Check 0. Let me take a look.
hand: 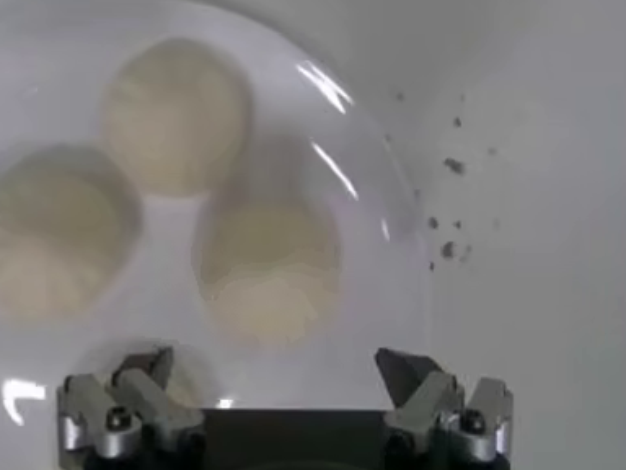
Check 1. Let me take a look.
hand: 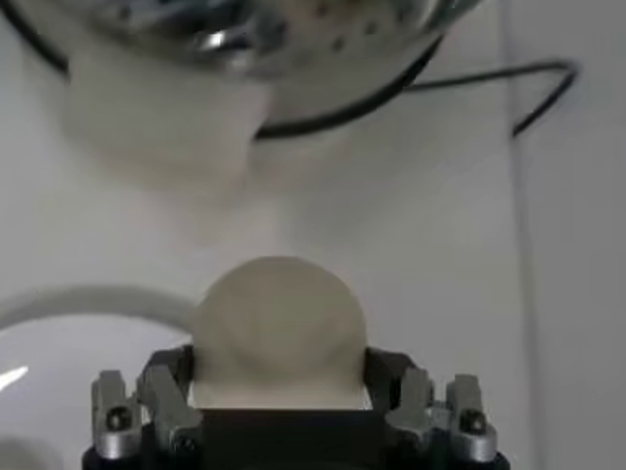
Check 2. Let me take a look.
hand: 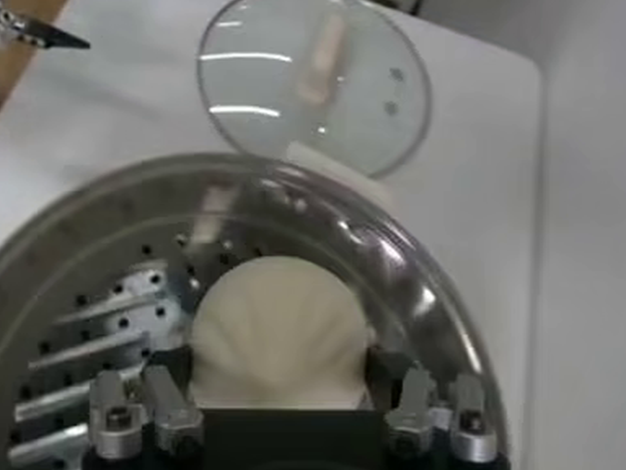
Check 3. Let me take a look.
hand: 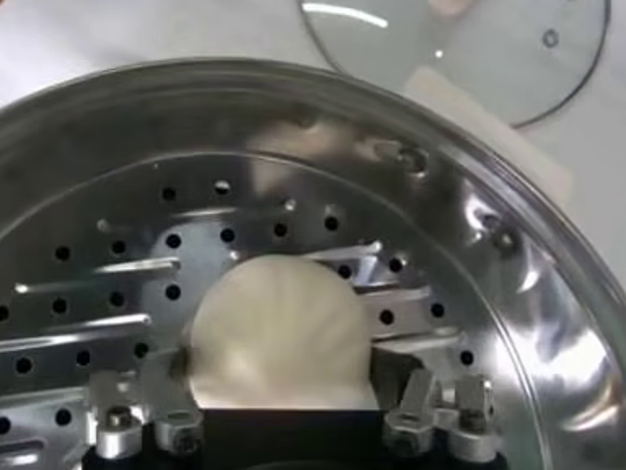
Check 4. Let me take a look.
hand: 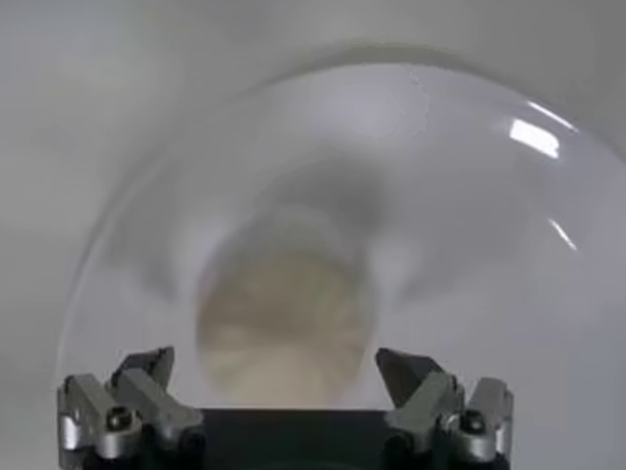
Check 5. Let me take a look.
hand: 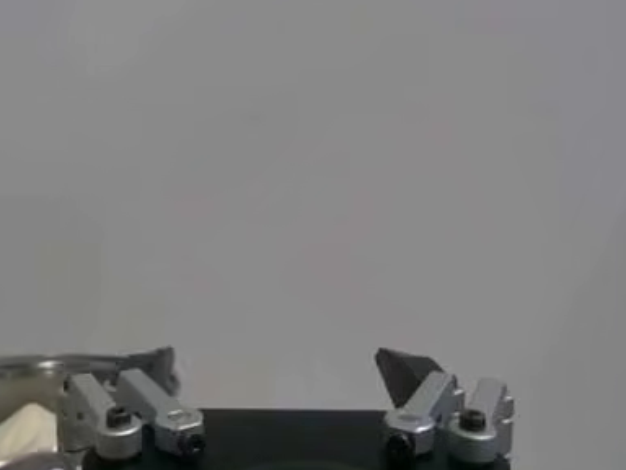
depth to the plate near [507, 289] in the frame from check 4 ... 28cm.
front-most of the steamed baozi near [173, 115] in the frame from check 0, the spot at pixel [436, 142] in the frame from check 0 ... The steamed baozi near [173, 115] in the frame from check 0.
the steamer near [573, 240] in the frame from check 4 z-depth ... 29cm.
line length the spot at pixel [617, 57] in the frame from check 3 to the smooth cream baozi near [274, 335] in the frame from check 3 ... 44cm.
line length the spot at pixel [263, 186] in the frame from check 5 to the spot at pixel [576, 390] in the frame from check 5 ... 36cm.
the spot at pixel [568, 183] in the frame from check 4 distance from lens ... 29cm.
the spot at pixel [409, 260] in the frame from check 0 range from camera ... 33cm.
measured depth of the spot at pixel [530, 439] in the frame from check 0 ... 36cm.
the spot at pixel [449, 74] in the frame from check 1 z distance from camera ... 51cm.
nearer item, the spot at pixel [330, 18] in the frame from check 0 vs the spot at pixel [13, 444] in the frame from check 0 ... The spot at pixel [13, 444] in the frame from check 0.
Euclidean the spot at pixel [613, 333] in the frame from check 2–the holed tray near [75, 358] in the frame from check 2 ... 42cm.
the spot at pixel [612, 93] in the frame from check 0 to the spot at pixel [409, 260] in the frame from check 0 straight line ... 20cm.
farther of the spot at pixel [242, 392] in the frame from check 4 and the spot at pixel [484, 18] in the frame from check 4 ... The spot at pixel [484, 18] in the frame from check 4.
